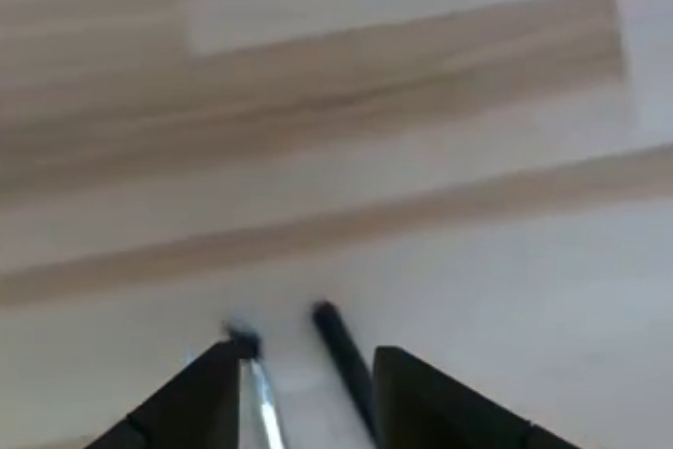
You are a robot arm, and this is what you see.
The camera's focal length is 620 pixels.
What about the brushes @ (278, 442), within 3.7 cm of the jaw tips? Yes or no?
No
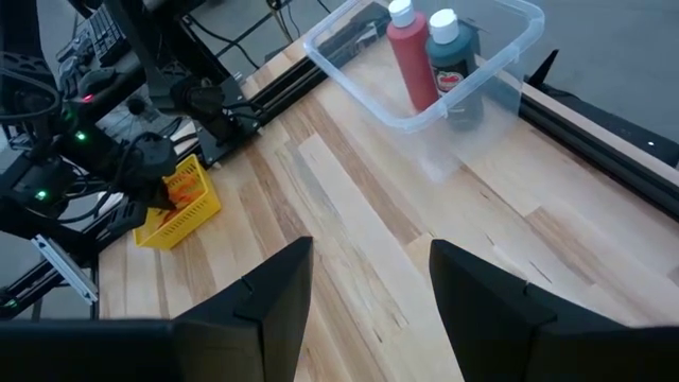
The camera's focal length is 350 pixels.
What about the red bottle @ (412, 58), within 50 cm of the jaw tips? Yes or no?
Yes
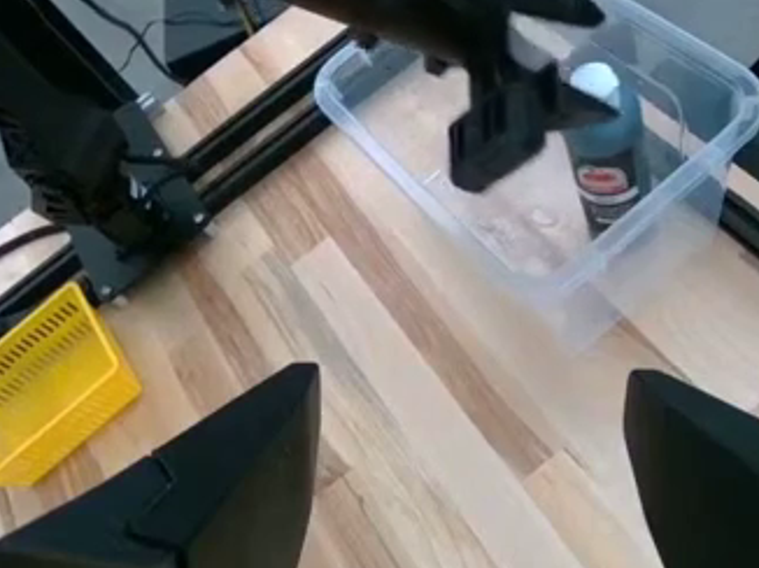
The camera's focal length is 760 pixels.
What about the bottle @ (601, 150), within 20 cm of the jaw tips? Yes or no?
No
